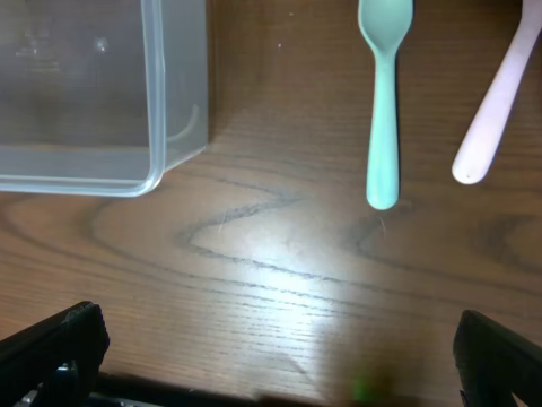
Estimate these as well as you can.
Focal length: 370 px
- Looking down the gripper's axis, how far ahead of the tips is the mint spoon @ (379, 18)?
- Approx. 18.2 cm.
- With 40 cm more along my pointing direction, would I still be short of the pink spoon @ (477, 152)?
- No.
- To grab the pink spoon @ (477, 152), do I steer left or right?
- Right.
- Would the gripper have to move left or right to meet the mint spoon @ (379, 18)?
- Right.
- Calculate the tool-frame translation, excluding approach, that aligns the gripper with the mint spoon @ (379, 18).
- 6.4 cm right, then 8.1 cm up.
